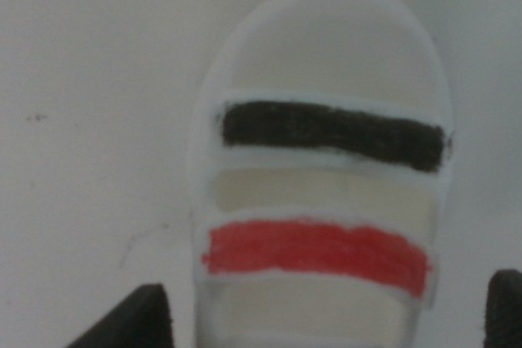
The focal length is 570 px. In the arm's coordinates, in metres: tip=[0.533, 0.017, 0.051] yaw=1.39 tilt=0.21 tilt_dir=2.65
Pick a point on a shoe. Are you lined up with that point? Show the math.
Shoe: at (320, 220)
Going straight down, the gripper lands at: (332, 325)
Offset right in the image ≈ -0.003 m
Offset up in the image ≈ 0.029 m
Image right, in the arm's axes = (cos(yaw), sin(yaw)) = (cos(1.39), sin(1.39)) = (0.180, 0.984)
Image up, in the arm's axes = (-sin(yaw), cos(yaw)) = (-0.984, 0.180)
Move = offset right × image right + offset up × image up = -0.003 × (0.180, 0.984) + 0.029 × (-0.984, 0.180) = (-0.029, 0.002) m
Target = tip + move = (0.533, 0.017) + (-0.029, 0.002) = (0.504, 0.019) m
Distance to move = √((-0.029)² + 0.002²) = 0.029 m
Lined up (within 0.02 m)? 0.029 ≥ 0.02, so no
